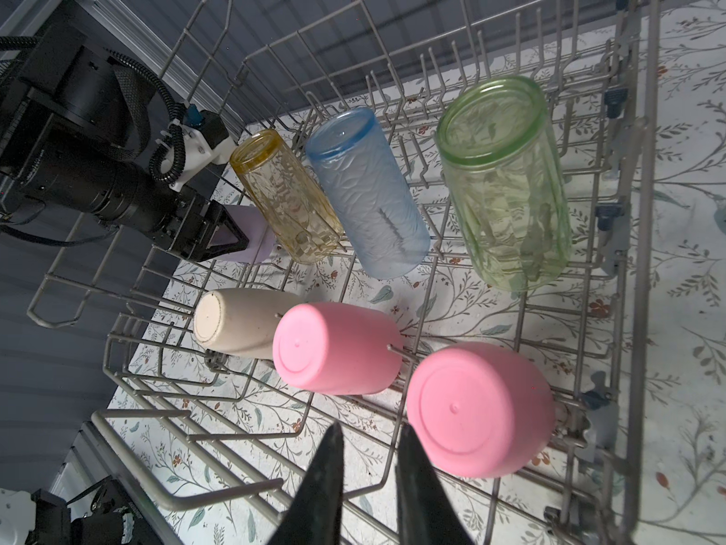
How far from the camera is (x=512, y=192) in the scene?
0.17 meters

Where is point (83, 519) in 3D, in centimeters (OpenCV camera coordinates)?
(-38.3, 31.7, 43.5)

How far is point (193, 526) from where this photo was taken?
40.6cm

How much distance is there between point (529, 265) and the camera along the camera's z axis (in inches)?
8.80

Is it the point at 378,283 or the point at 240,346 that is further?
the point at 378,283

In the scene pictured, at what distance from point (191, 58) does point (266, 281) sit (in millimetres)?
550

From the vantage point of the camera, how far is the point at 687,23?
0.30 metres

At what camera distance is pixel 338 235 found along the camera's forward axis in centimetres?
38.7

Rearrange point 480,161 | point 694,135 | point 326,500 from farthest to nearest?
1. point 694,135
2. point 480,161
3. point 326,500

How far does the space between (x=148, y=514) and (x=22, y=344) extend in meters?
0.39

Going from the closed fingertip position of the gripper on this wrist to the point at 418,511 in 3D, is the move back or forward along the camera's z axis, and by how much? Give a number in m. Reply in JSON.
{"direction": "back", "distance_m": 0.033}

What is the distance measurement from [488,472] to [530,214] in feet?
0.45

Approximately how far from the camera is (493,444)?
0.14 metres

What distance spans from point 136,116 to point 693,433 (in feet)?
1.57

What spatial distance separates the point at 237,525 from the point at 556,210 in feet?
1.49

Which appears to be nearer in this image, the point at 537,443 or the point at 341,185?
the point at 537,443

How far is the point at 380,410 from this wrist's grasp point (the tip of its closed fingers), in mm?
242

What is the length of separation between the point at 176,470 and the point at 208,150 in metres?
0.43

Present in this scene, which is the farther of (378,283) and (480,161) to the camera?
(378,283)

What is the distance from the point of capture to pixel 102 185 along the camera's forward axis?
26.8 centimetres

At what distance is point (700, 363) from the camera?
21.4 cm

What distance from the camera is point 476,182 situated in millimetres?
170

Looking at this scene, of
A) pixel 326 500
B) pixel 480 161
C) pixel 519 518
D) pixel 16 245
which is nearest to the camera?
pixel 326 500

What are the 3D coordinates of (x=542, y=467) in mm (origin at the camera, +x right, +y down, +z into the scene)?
(142, 143, 239)

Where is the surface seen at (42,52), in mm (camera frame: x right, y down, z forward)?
(-226, -145, 219)

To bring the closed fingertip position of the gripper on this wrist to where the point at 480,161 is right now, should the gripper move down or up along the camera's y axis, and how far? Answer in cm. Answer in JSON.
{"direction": "up", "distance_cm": 10.6}

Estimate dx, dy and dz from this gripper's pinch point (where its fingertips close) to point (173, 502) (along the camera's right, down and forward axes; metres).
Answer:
(-0.098, 0.058, 0.062)
